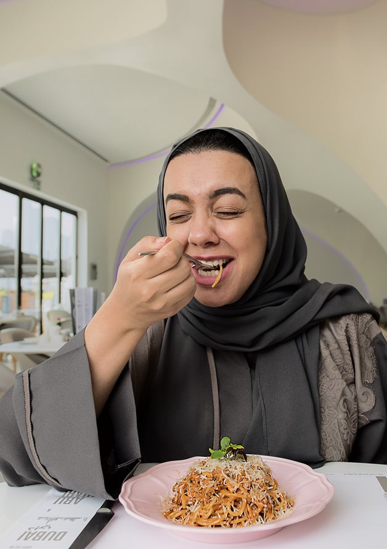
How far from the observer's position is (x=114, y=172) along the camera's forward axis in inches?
397

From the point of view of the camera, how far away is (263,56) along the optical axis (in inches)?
177

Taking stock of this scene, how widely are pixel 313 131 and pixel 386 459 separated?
13.7 ft

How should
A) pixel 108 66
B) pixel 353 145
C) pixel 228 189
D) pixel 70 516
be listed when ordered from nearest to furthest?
pixel 70 516, pixel 228 189, pixel 353 145, pixel 108 66

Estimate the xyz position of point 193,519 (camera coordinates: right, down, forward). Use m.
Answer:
(0.00, 0.34, 0.68)

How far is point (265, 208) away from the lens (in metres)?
1.22

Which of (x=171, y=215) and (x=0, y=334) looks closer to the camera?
(x=171, y=215)

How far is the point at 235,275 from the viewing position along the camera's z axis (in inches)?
44.5

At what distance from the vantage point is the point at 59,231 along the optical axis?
8594 millimetres

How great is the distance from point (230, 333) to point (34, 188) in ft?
22.2

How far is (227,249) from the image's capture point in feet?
3.65

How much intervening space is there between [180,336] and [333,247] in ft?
38.2

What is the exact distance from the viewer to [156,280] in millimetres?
815

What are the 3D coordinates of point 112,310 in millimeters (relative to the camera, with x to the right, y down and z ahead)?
(-142, 64, 852)

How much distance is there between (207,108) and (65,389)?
7298mm

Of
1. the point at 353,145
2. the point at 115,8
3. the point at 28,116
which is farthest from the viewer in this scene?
the point at 28,116

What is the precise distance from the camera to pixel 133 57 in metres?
4.34

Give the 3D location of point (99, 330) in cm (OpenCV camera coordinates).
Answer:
(-17, 10, 86)

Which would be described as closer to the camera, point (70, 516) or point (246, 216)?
point (70, 516)

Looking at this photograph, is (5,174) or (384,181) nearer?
(384,181)

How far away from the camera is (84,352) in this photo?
0.86 metres

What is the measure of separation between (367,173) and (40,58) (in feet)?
11.1

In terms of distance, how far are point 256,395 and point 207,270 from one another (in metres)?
0.31
